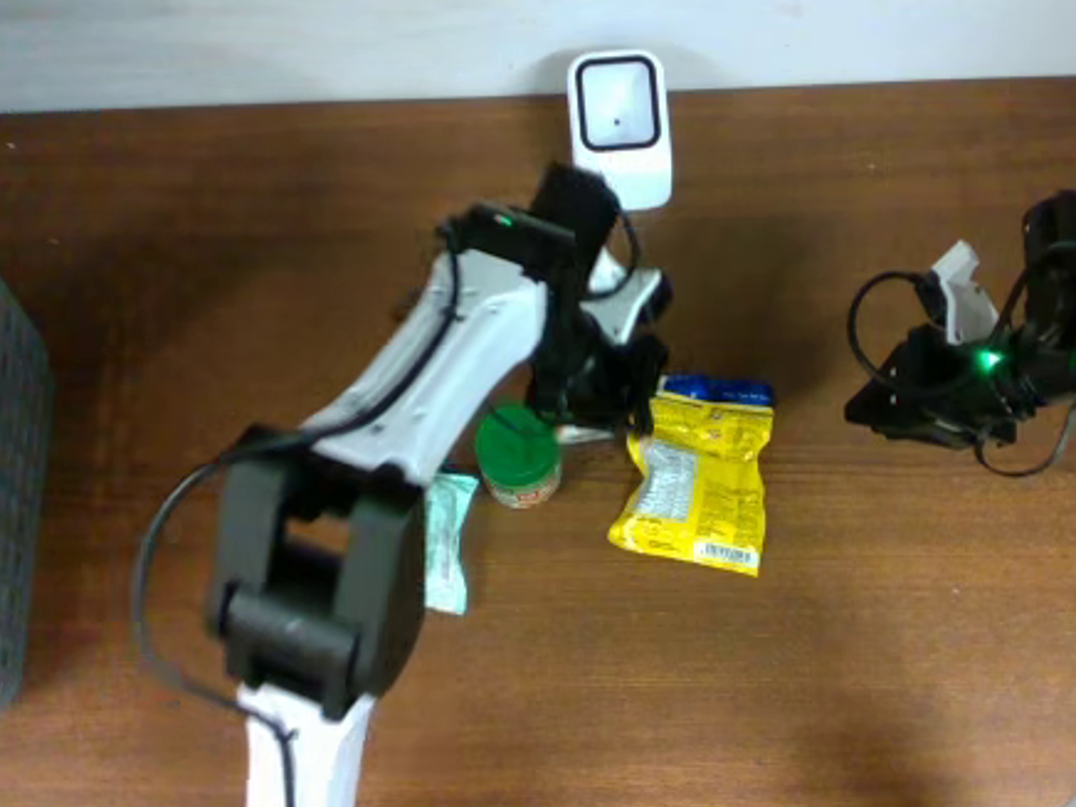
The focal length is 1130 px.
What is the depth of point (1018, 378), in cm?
73.0
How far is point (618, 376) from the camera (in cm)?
79.6
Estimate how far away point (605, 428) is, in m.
0.816
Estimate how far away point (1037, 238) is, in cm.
73.6
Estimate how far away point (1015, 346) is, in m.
0.730
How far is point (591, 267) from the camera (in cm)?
75.5
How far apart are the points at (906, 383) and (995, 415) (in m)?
0.064
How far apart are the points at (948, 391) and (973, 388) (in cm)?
1.8
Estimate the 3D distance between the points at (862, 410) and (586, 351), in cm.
22.1
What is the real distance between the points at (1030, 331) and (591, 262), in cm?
28.9
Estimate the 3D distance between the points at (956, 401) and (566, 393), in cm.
26.7
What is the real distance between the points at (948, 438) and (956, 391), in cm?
4.2
